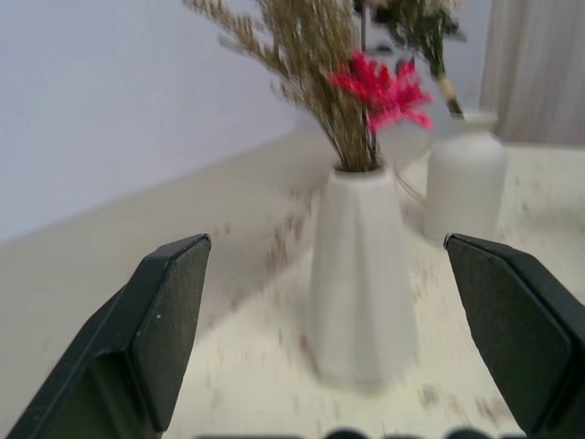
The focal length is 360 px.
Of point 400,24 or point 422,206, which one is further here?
point 422,206

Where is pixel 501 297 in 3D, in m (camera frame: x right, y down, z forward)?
(0.045, 0.016, 0.077)

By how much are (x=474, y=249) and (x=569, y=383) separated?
3.4cm

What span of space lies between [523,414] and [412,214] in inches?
16.15

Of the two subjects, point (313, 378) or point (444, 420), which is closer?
point (444, 420)

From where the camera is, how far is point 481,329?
0.09 meters

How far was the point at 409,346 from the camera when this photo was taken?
249 millimetres

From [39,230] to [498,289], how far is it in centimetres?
60.3

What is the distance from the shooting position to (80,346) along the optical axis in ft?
0.20

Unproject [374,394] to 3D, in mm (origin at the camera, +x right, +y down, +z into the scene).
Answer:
(53, 112, 233)

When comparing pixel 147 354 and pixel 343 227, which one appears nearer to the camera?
pixel 147 354

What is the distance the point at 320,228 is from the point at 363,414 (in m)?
0.12

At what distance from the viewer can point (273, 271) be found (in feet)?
1.23

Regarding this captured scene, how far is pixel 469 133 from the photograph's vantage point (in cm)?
34.6

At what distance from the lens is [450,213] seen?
14.62 inches

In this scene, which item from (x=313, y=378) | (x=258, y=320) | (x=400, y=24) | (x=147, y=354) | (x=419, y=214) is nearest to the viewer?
(x=147, y=354)

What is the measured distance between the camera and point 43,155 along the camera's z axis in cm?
50.7

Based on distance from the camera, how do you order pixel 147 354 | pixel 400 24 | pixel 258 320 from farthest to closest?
pixel 400 24
pixel 258 320
pixel 147 354

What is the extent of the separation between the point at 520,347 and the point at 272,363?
0.712ft

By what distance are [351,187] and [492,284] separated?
120mm

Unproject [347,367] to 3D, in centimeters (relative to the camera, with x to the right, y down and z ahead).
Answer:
(3.6, 9.6, 23.8)

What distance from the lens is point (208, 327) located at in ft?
1.01

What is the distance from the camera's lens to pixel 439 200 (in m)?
0.37
